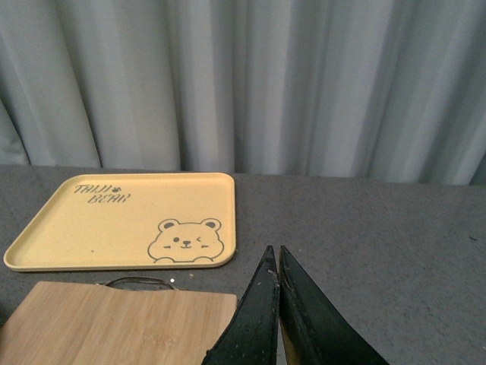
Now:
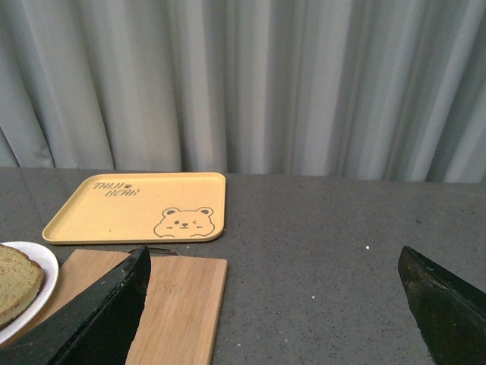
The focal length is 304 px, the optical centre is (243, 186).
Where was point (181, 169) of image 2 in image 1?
[181, 167]
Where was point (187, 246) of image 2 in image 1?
[191, 274]
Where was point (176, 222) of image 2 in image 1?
[176, 239]
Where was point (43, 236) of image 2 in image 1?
[5, 261]
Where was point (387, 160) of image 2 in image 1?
[424, 160]
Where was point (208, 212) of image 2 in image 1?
[215, 225]
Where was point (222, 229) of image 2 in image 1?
[233, 249]
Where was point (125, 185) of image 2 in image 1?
[113, 189]
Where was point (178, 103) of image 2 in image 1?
[177, 90]
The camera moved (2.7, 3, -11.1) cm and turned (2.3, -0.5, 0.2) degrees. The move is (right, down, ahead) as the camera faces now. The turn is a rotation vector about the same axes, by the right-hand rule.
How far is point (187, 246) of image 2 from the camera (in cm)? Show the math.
Match in image 1: (191, 274)
Lens distortion: small
Corrected for the turn = (191, 274) rotated by (-2.3, 0.5, -0.2) degrees = (193, 287)
Disparity in y = 287 − 246 = 41 px
Pixels from centre = 287 − 186 = 101 px
Depth = (focal length × move down − pixels from centre × move ahead) ÷ disparity = (304 × 3 − 101 × (-11.1)) ÷ 41 = (912 − (-1121.1)) ÷ 41 = 2033.1 ÷ 41 = 49.6 cm
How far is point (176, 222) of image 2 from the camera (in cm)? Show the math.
Match in image 1: (176, 239)
Lens distortion: small
Corrected for the turn = (176, 239) rotated by (-2.3, 0.5, -0.2) degrees = (178, 252)
Disparity in y = 252 − 222 = 30 px
Pixels from centre = 252 − 186 = 66 px
Depth = (focal length × move down − pixels from centre × move ahead) ÷ disparity = (304 × 3 − 66 × (-11.1)) ÷ 30 = (912 − (-732.6)) ÷ 30 = 1644.6 ÷ 30 = 54.8 cm
